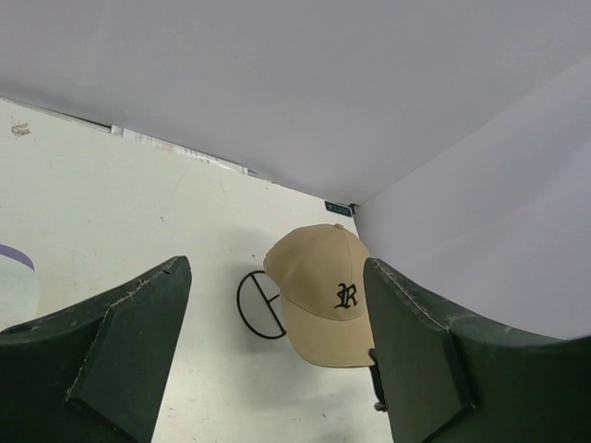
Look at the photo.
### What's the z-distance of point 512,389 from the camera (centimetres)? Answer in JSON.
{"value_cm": 5.3}

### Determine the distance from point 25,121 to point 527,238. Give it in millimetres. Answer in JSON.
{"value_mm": 999}

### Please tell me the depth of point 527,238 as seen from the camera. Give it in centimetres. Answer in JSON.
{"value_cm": 77.5}

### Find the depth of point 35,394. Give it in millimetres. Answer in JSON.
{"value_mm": 62}

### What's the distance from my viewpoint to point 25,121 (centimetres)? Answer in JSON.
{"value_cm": 60.7}

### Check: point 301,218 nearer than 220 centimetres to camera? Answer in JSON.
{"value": true}

